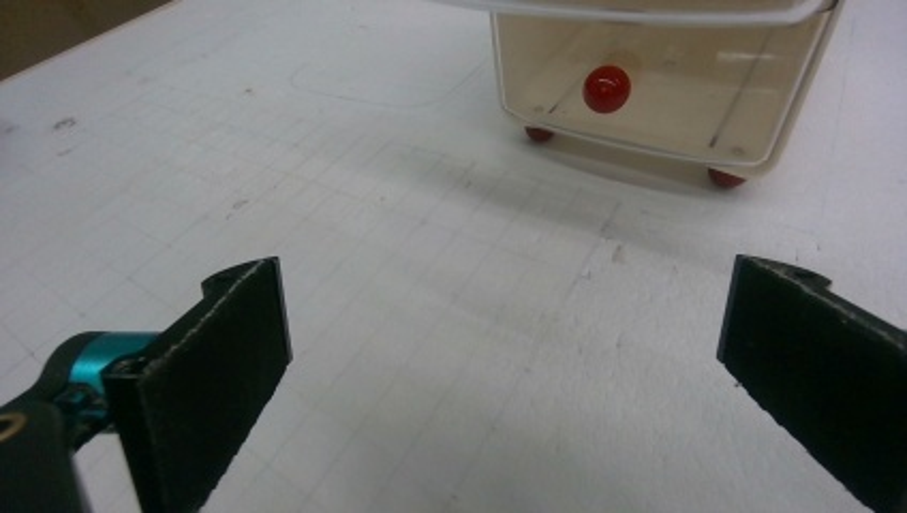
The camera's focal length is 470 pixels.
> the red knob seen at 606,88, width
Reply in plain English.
It's about 1.6 cm across.
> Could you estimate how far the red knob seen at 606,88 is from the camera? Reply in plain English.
It's roughly 16.9 cm from the lens.
